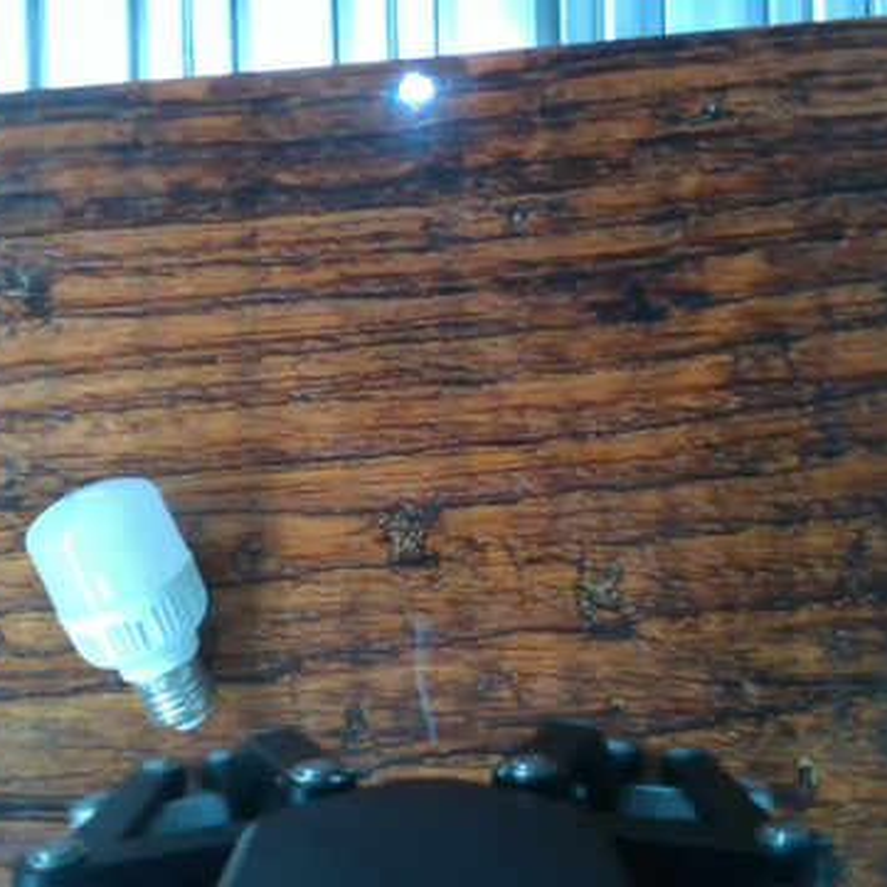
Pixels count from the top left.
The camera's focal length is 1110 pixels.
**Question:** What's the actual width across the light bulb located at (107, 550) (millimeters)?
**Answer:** 49 mm.

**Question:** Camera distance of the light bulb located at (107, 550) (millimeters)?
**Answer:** 381 mm.

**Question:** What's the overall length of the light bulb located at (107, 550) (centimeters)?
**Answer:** 9.7 cm.

